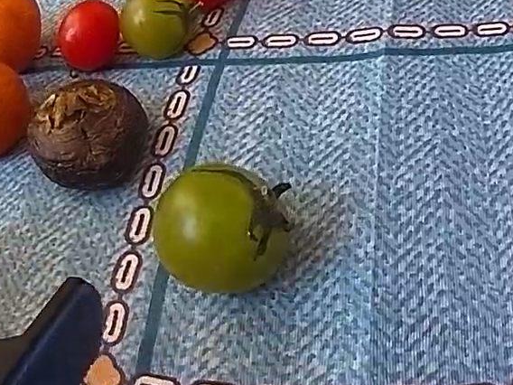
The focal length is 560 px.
Put a dot at the midpoint of the green fruit @ column 222, row 230 and the dark brown fruit @ column 91, row 127: is the dark brown fruit @ column 91, row 127 to the dot's left or right?
=> left
In this photo, which way should my eyes move to go from the dark brown fruit @ column 91, row 127 to the green fruit @ column 222, row 230, right or left?
=> right
In a top-to-bottom list of what's in the photo, would the dark brown fruit @ column 91, row 127 be placed ahead of the green fruit @ column 222, row 230?
=> yes
